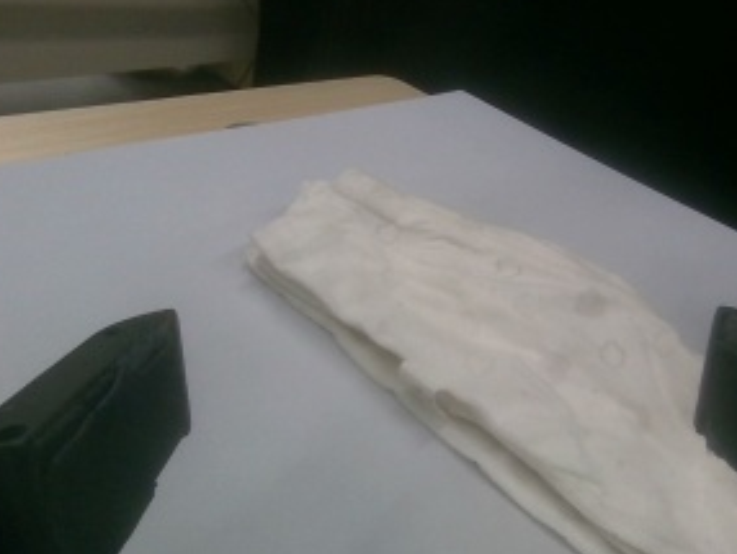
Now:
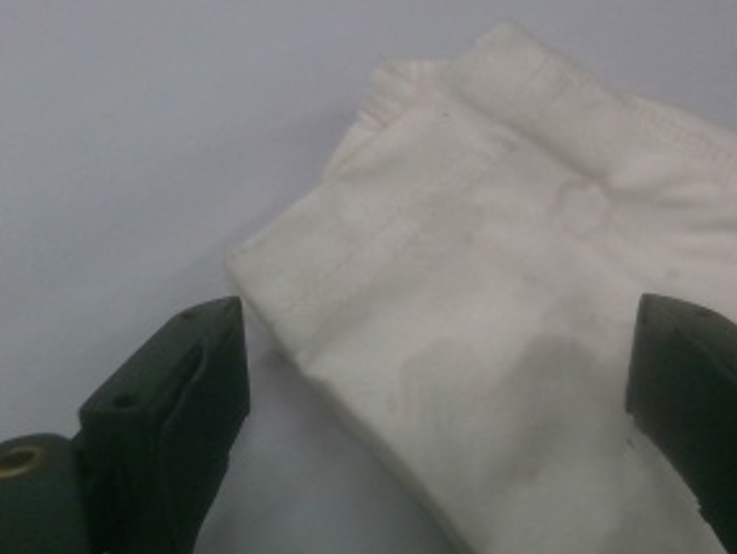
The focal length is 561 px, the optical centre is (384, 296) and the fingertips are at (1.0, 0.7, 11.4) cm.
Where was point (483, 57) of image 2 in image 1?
[345, 179]
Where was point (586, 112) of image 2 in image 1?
[386, 199]
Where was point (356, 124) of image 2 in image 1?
[293, 195]
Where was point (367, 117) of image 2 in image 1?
[297, 193]
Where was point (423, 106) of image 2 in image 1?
[322, 194]
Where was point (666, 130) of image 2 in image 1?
[419, 206]
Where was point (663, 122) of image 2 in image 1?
[418, 204]
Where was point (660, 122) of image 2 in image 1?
[417, 204]
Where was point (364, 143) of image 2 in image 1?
[296, 200]
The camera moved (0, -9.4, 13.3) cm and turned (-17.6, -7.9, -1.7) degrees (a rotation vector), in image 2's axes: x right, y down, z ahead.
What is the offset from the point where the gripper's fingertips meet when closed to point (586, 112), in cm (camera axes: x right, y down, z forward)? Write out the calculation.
In image 1: (386, 199)
Lens distortion: small
With the camera's turn undone = (386, 199) rotated by (17.6, 7.9, 1.7) degrees = (475, 4)
Disparity in x = 475 − 586 = -111 px
Pixels from centre = 475 − 384 = 91 px
Depth = (focal length × move right − pixels from centre × move ahead) ÷ disparity = (561 × 0 − 91 × 13.3) ÷ (-111) = (0 − 1210.3) ÷ (-111) = -1210.3 ÷ (-111) = 10.9 cm
Right of the camera = (x − centre x) × depth ÷ focal length = (586 − 384) × 10.9 ÷ 561 = 3.9 cm
Down from the camera = (y − centre y) × depth ÷ focal length = (112 − 296) × 10.9 ÷ 561 = -3.6 cm
From the fingertips = (right, down, depth) − fingertips = (3.9, -3.6, 10.9) − (1.0, 0.7, 11.4) = (2.9, -4.3, -0.5) cm
Between the fingers? no
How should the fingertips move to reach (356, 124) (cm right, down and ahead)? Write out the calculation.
In image 1: (293, 195)
Lens distortion: small
With the camera's turn undone = (293, 195) rotated by (17.6, 7.9, 1.7) degrees = (372, 1)
Disparity in y = 1 − 124 = -123 px
Pixels from centre = 1 − 296 = -295 px
Depth = (focal length × move down − pixels from centre × move ahead) ÷ disparity = (561 × (-9.4) − (-295) × 13.3) ÷ (-123) = (-5273.4 − (-3923.5)) ÷ (-123) = -1349.9 ÷ (-123) = 11.0 cm
Right of the camera = (x − centre x) × depth ÷ focal length = (356 − 384) × 11.0 ÷ 561 = -0.5 cm
Down from the camera = (y − centre y) × depth ÷ focal length = (124 − 296) × 11.0 ÷ 561 = -3.4 cm
From the fingertips = (right, down, depth) − fingertips = (-0.5, -3.4, 11.0) − (1.0, 0.7, 11.4) = (-1.5, -4.1, -0.4) cm
Between the fingers? no
